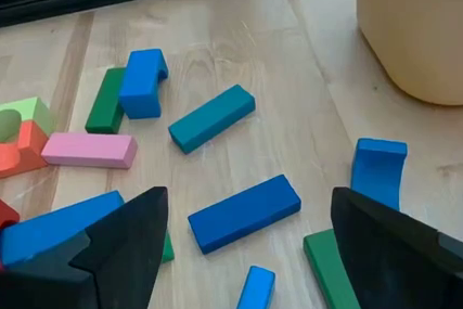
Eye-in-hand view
Holding the green bar near x=104, y=117 still, which way must the gripper be shifted, left or right as the camera sees it, to end up at the green bar near x=104, y=117? -> Left
Would pushing the pink bar near x=76, y=149 to the left, as seen from the camera, move it toward the blue block near x=266, y=203? -> No
To place a caption next to the pink bar near x=76, y=149 inside the gap between the pink bar near x=76, y=149 and the gripper, should it sit to the right or left of the pink bar near x=76, y=149? -> Right
In a depth image where larger numbers mean farther from the camera, which would have the larger value, the green bar near x=104, y=117 or the blue bar near x=256, y=294? -> The green bar
Is it wrong to say that the green bar near x=104, y=117 sits right of the blue bar near x=256, y=294 from the camera's point of view? -> Yes
After turning the picture upside down, would the blue bar near x=256, y=294 end up nearer the bottom edge than the blue block near x=266, y=203? -> No
